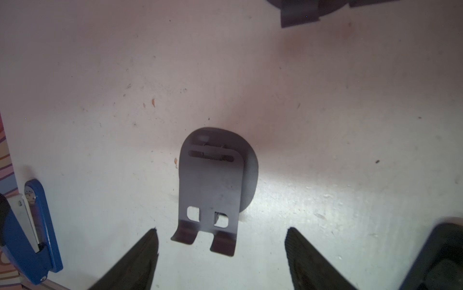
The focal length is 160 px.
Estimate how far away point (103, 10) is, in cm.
17.6
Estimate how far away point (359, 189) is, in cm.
12.9
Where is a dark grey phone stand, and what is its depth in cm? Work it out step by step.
Position in the image: (213, 186)
Edge pixels: (179, 180), (252, 199)
Size in the image = √((252 - 179)² + (199 - 180)²) = 75 px
True size ≈ 7.3 cm
Depth = focal length × true size / size in the image = 160 × 7.3 / 75 = 15.6 cm
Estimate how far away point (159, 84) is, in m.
0.169
